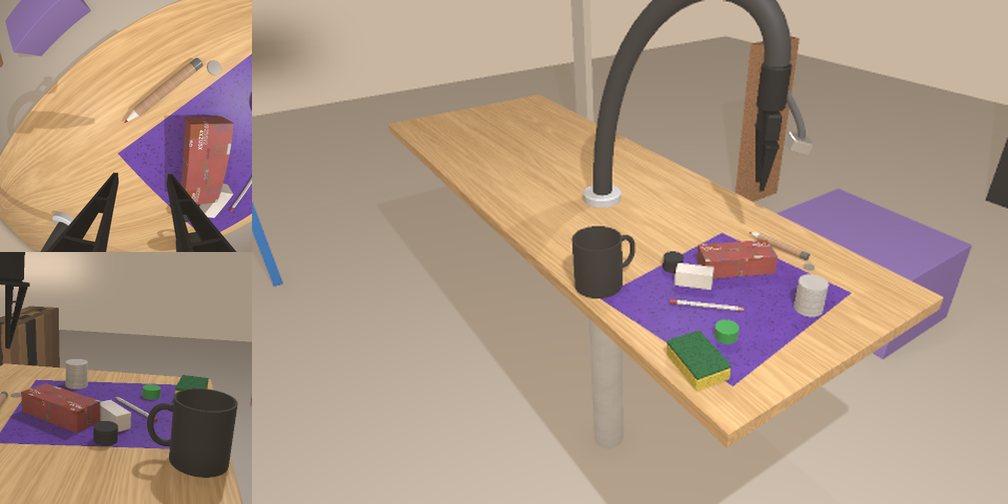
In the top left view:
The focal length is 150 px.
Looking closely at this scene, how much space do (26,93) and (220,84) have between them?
5.271 ft

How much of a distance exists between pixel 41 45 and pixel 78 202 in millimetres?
1223

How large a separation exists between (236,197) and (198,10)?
360 millimetres

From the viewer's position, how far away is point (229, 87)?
0.565 ft

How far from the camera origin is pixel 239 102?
173 mm

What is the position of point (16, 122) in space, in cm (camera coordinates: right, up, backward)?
(-128.3, 4.0, -137.5)

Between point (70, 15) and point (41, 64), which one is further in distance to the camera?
point (41, 64)

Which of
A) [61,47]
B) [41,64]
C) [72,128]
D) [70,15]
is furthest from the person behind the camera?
[41,64]

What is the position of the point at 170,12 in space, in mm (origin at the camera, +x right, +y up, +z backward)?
(59, 169, -161)

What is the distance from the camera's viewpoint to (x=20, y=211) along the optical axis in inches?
16.84

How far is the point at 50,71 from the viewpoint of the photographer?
111.5cm

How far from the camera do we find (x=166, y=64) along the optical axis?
0.186 metres

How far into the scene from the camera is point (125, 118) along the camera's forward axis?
8.67 inches

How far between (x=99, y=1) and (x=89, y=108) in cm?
118.2

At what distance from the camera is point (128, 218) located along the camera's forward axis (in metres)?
0.284

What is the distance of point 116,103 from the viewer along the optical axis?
0.217 metres

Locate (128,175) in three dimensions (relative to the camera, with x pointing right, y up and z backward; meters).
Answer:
(0.002, -0.087, -0.248)

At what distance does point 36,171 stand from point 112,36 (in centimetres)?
33.9

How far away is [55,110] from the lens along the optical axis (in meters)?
0.244

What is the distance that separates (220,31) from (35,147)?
410 millimetres

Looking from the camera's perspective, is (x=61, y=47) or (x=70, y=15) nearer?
(x=70, y=15)

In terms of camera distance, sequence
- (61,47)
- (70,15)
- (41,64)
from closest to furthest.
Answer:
(70,15) < (61,47) < (41,64)
